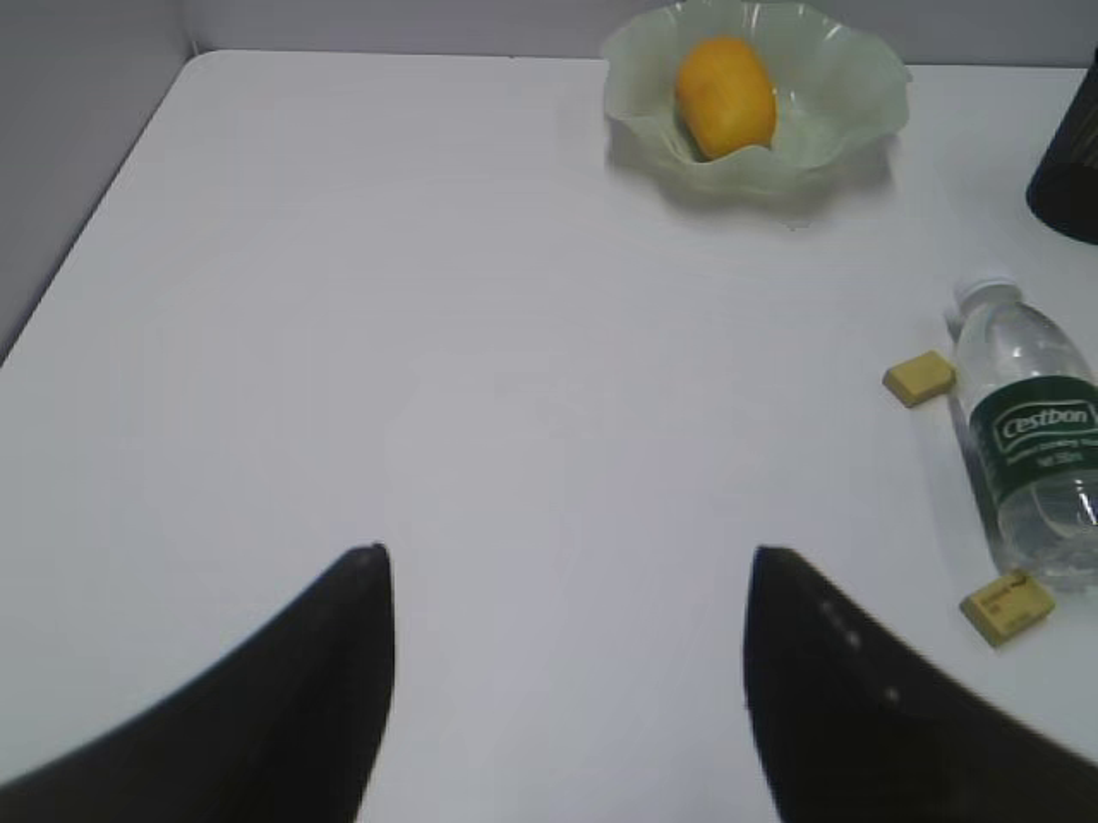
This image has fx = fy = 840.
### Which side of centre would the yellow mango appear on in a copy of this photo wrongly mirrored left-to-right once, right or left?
left

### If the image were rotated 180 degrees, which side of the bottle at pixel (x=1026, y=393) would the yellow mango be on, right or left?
right

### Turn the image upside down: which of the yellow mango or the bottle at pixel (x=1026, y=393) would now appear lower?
the yellow mango

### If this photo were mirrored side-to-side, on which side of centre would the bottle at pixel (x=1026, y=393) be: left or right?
left

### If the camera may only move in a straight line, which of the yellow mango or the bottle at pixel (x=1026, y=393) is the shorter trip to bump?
the bottle

